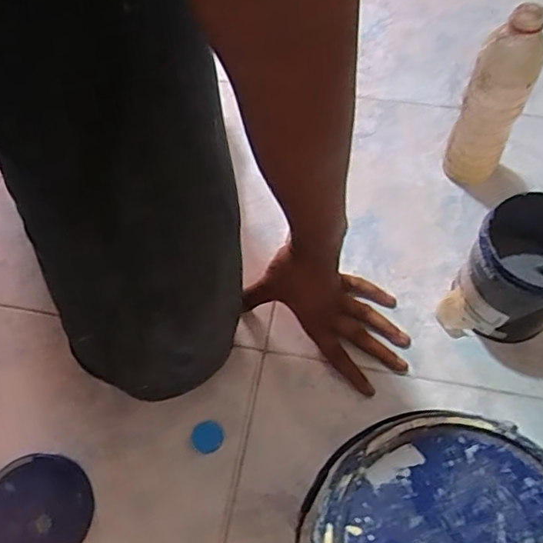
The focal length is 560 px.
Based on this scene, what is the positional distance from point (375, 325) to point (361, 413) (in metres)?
0.098

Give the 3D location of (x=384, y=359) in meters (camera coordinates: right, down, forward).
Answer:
(0.121, 0.094, 0.601)

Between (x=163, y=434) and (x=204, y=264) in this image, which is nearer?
(x=204, y=264)

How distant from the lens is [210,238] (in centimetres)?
50.9

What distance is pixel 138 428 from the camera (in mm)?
583

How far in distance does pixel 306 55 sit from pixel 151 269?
0.692 feet

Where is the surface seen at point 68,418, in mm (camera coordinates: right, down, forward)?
(-215, 155, 587)

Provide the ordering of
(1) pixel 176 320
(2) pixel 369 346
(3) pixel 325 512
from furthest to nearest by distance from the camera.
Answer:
(2) pixel 369 346 > (1) pixel 176 320 > (3) pixel 325 512

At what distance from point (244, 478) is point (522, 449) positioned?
0.925 feet

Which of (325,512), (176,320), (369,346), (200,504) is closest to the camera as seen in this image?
(325,512)

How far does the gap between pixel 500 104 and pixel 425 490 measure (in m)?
0.403

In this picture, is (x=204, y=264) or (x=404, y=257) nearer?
(x=204, y=264)

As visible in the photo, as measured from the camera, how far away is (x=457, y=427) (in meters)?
0.378

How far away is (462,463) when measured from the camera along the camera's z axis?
14.44 inches

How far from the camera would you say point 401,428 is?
37.7cm

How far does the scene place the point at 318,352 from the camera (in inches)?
23.60

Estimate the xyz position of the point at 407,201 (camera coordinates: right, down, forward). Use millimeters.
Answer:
(167, -86, 699)

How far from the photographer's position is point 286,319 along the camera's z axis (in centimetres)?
61.7

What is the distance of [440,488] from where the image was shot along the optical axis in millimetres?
359

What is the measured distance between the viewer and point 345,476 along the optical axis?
0.360 meters

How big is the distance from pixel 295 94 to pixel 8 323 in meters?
0.439

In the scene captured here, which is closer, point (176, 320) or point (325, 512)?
point (325, 512)

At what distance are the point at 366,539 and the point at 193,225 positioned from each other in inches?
11.25
